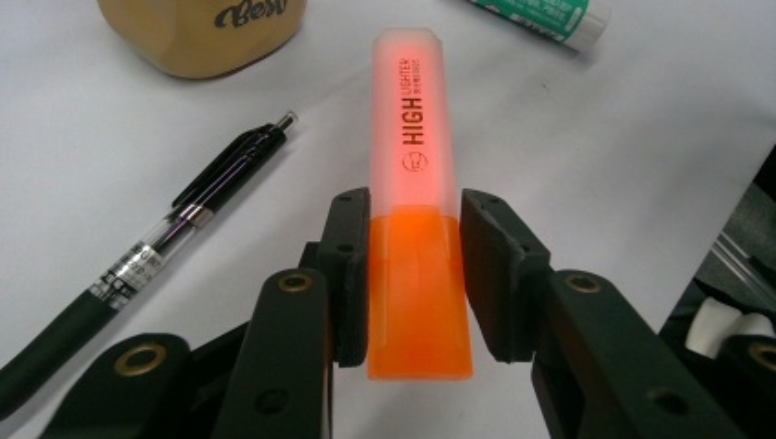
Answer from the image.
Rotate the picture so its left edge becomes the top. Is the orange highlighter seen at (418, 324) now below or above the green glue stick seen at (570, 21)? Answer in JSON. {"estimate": "above"}
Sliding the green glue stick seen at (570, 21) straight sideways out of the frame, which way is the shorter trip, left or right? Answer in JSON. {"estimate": "right"}
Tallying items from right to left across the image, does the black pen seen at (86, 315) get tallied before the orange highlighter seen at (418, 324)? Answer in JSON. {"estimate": "no"}
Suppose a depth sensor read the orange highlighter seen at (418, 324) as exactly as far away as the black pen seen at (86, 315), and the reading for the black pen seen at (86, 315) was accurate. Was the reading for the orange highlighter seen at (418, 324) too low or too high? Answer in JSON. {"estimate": "too high"}
